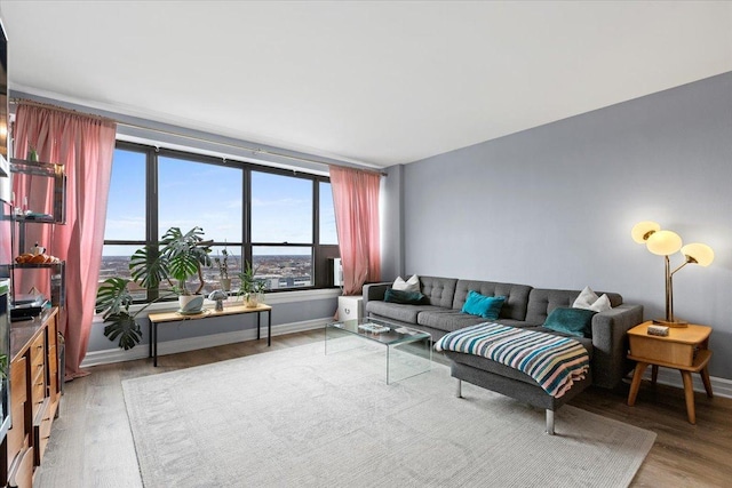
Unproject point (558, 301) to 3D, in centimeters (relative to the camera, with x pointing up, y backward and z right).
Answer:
(-56, -341, 189)

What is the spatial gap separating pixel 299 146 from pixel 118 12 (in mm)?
2693

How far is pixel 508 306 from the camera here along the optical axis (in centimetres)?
379

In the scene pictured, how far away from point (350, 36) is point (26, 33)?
210cm

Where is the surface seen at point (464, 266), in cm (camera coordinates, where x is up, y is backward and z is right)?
(-31, -463, 132)

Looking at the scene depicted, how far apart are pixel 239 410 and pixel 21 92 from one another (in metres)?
3.31

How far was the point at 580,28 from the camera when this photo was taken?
7.13ft

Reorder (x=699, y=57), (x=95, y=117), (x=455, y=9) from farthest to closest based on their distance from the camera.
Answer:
(x=95, y=117) > (x=699, y=57) > (x=455, y=9)

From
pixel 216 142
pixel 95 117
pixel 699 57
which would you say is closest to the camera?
pixel 699 57

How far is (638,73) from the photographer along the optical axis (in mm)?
2734

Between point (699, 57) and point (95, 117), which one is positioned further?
point (95, 117)

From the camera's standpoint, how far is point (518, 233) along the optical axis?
4.07 metres

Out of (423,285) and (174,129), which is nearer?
(174,129)

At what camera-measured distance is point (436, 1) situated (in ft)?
6.47

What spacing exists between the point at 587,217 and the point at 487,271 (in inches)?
50.2

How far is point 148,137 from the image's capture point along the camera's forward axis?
3.64m

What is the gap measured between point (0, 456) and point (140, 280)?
2737 millimetres

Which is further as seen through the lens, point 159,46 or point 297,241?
point 297,241

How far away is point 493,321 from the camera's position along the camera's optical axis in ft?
11.6

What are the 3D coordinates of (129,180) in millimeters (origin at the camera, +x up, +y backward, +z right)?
(704, -3812, -2595)

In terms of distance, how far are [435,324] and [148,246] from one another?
3.20 m

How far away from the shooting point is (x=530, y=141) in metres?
3.96

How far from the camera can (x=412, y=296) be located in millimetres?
4512
